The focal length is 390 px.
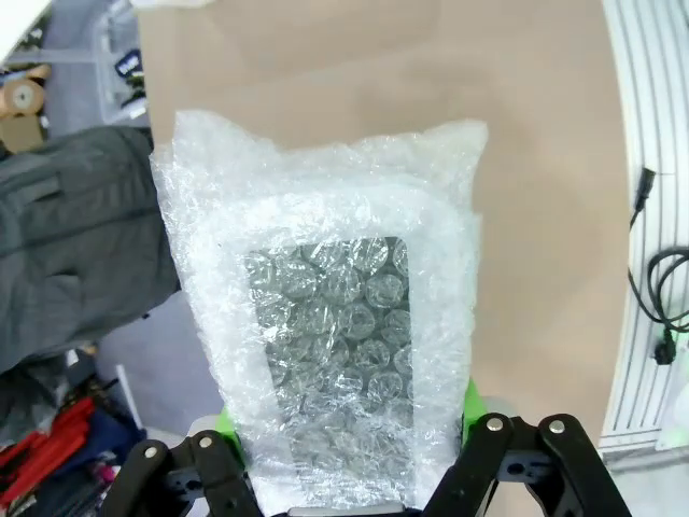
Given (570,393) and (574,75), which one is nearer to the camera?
(574,75)

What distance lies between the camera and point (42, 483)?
1576mm

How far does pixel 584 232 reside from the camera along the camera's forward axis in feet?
1.224

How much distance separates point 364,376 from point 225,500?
49mm

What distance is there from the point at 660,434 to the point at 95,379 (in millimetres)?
3135

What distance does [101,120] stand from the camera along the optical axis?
1.634m

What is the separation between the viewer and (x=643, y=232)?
460mm

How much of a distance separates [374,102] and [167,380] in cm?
222.3

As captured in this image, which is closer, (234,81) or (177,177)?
(177,177)

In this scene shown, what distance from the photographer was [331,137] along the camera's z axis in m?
0.427

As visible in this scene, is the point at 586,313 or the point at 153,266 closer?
the point at 586,313

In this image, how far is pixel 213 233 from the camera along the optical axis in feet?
0.308

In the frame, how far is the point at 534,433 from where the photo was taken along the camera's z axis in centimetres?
9.7

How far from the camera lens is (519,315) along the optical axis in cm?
42.7

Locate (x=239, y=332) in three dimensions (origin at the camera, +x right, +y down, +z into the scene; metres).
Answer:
(-0.029, 0.018, 0.100)

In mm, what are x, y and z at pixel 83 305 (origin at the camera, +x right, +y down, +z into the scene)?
(-407, 62, 504)

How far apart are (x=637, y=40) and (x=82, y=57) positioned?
222.7 cm

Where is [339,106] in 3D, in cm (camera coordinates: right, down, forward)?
(-1.0, -17.6, 41.1)

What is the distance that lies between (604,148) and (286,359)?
398mm

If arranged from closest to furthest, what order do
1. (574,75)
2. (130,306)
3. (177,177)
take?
(177,177) < (574,75) < (130,306)

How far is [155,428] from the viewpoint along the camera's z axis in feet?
7.786

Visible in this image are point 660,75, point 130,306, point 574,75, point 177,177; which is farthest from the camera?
point 130,306

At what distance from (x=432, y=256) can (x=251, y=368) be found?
57 millimetres
